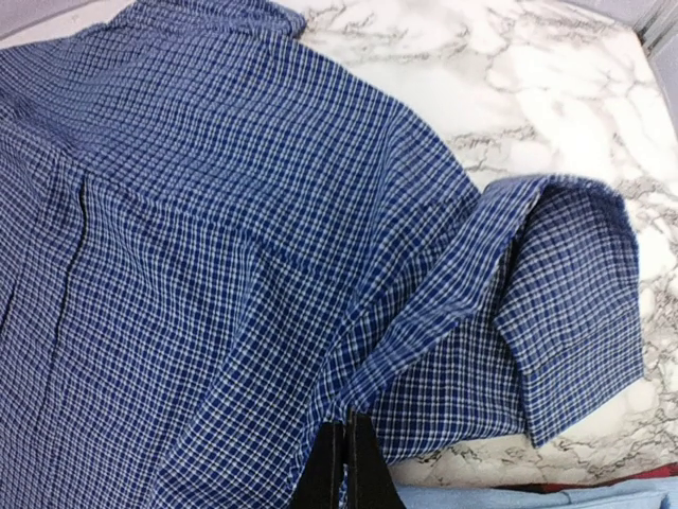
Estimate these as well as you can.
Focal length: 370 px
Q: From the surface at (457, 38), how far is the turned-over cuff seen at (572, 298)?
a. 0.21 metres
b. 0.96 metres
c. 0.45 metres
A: a.
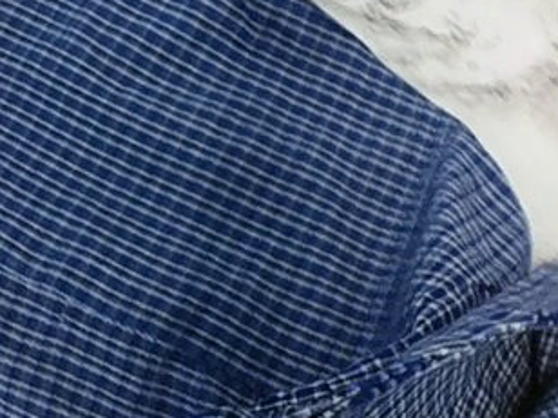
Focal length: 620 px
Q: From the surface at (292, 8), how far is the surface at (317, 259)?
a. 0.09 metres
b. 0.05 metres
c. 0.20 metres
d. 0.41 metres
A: a.
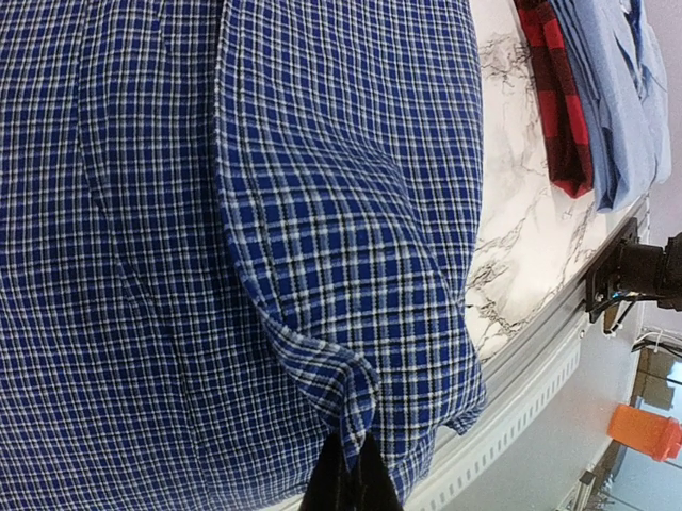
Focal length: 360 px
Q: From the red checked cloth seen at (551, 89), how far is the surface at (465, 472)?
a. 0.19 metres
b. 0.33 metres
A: b.
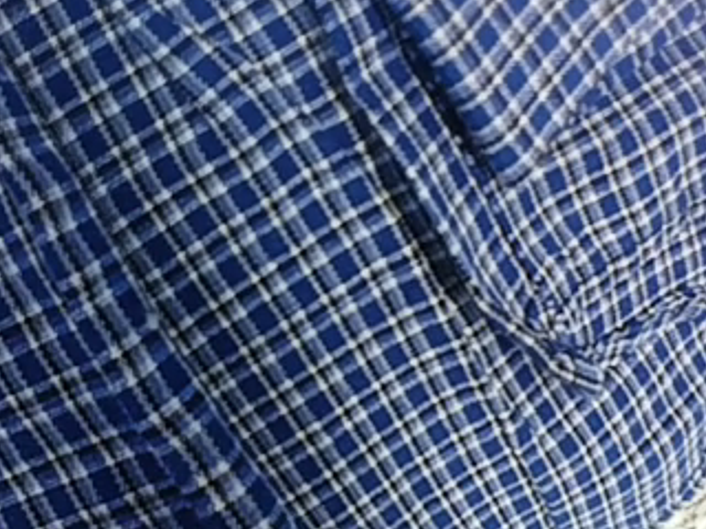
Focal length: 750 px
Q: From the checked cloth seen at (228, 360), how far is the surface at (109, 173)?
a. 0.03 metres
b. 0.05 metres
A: a.
